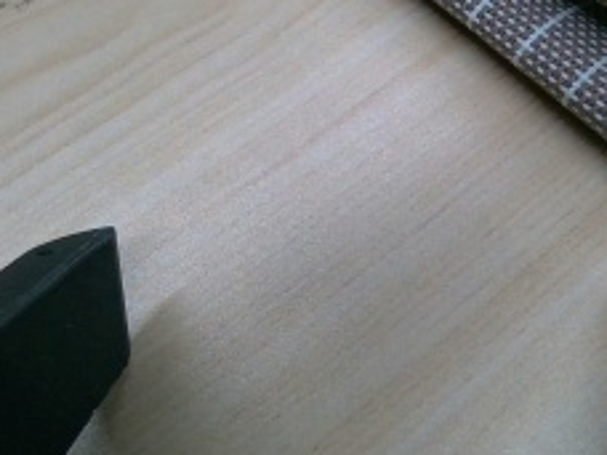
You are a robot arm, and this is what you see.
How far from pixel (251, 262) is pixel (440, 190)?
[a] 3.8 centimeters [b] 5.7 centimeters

[a] 3.8 centimeters

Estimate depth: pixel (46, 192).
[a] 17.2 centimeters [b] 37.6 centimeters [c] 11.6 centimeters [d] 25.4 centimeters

[c] 11.6 centimeters

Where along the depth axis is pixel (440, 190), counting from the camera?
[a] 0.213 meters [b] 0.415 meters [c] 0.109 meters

[c] 0.109 meters

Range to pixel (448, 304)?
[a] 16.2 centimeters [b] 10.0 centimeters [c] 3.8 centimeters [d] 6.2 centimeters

[b] 10.0 centimeters

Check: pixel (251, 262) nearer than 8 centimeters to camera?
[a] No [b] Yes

[a] No

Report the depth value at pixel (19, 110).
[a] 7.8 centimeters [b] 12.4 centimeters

[b] 12.4 centimeters

